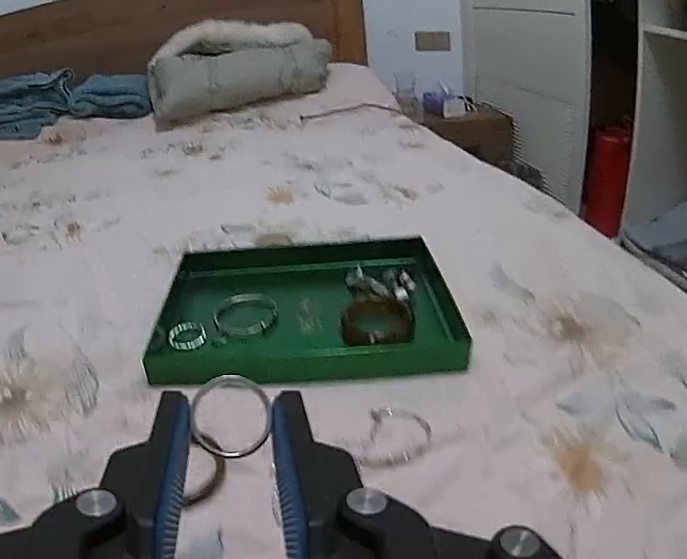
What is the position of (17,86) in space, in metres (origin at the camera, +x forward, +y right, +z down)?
(1.298, -1.007, -0.628)

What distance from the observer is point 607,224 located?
159.3 centimetres

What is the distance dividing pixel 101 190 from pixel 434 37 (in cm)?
161.7

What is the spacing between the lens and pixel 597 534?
0.299 meters

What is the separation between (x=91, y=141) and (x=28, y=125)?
24.6 centimetres

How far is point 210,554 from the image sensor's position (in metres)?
0.295

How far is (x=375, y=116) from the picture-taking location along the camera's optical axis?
1385 mm

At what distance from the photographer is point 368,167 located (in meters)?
0.991

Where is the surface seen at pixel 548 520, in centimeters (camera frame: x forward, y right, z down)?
(31.6, 15.4, 16.7)

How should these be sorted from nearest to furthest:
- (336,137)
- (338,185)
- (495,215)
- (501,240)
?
(501,240) < (495,215) < (338,185) < (336,137)

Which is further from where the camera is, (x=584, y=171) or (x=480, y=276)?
(x=584, y=171)

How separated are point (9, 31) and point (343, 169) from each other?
1.480m

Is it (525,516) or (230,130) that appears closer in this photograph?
(525,516)

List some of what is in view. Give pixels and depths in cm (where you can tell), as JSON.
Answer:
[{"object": "open wardrobe", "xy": [679, 42]}, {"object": "plain silver ring", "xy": [231, 418]}, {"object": "green tray", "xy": [455, 350], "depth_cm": 45.1}, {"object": "grey jacket", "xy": [239, 67], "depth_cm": 135.7}]

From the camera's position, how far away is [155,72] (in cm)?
137.9

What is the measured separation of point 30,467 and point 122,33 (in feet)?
5.660

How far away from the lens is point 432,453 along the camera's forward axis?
14.86 inches

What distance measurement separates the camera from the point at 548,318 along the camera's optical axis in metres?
0.521
